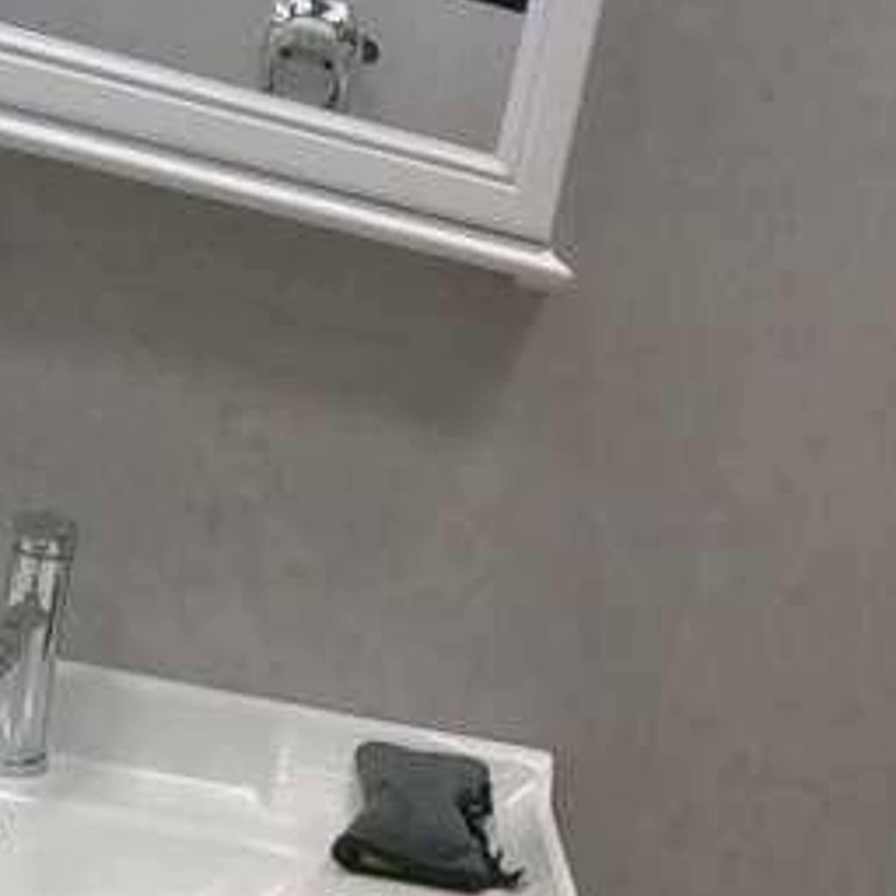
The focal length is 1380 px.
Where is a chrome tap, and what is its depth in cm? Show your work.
Position in the image: (19, 638)
Edges: (0, 770), (33, 513)
Size in pixels = sqrt((33 - 0)^2 + (770 - 513)^2) = 259 px
Real size ≈ 19.3 cm
Depth = focal length * real size / size in pixels = 1380 * 19.3 / 259 = 102.8 cm
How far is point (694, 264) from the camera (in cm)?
110.4
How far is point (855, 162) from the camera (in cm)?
111.2
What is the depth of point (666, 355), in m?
1.114
